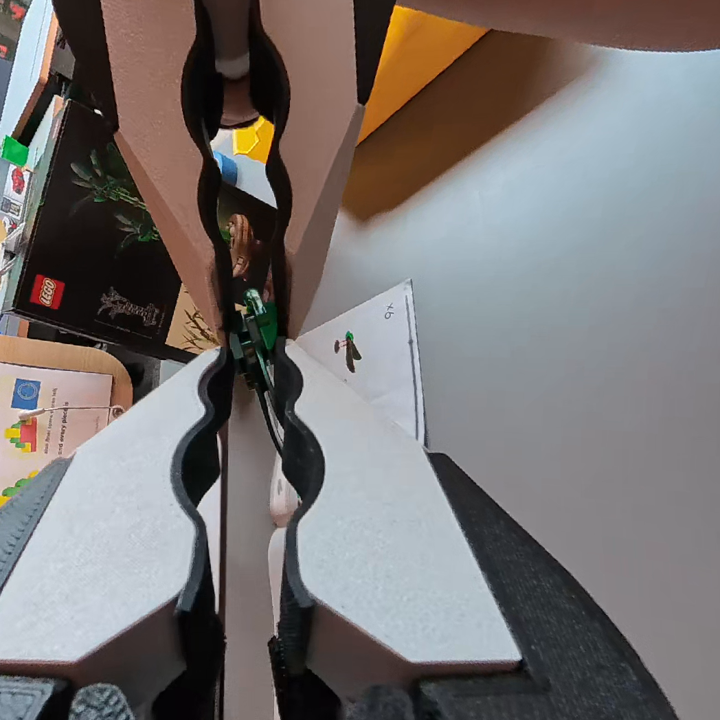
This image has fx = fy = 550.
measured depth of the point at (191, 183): 0.142 meters.
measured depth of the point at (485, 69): 0.509 meters.
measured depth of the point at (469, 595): 0.074 meters.
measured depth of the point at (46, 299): 0.443 meters.
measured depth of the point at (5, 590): 0.063 meters.
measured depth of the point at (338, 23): 0.149 meters.
